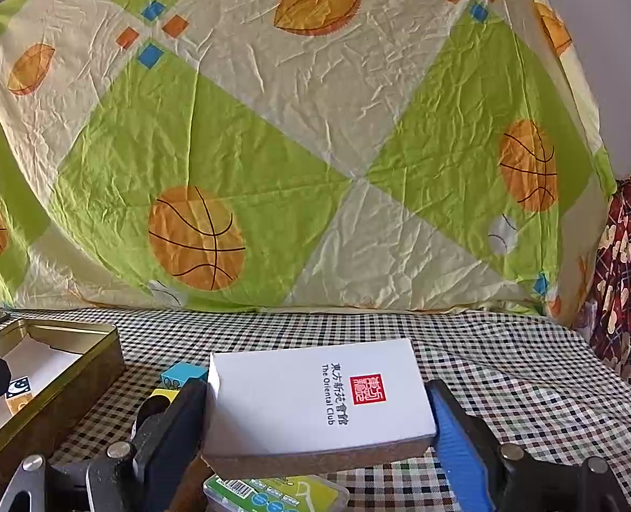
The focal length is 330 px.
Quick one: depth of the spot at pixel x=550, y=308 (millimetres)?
476 mm
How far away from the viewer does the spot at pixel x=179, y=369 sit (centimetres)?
28.1 cm
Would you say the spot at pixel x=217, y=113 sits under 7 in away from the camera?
No
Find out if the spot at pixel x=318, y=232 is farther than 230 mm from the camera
Yes
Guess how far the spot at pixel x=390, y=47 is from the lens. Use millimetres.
429 mm
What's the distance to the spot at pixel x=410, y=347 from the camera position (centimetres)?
11.4 cm
